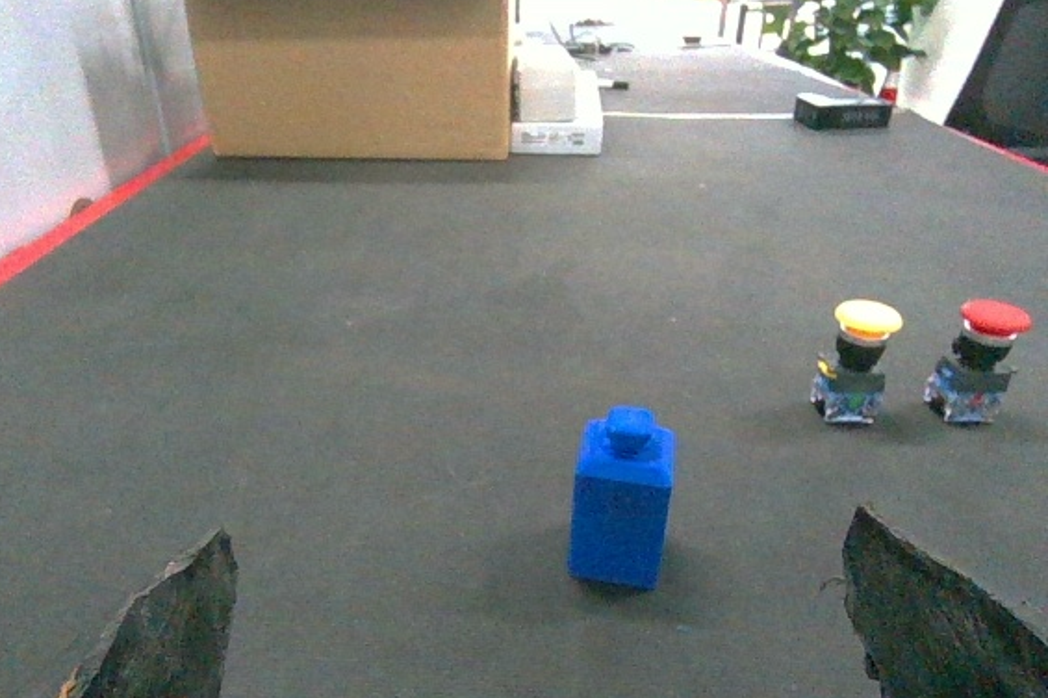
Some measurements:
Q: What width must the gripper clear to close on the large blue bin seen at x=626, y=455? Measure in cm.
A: 4.4 cm
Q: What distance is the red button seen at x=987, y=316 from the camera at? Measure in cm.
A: 47.6 cm
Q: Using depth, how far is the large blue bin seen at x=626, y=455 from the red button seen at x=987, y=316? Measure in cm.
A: 29.1 cm
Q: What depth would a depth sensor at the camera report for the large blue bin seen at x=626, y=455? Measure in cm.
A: 35.8 cm
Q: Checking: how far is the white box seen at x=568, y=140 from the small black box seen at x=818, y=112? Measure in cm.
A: 49.1 cm
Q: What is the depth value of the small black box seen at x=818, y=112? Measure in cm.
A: 129.5 cm
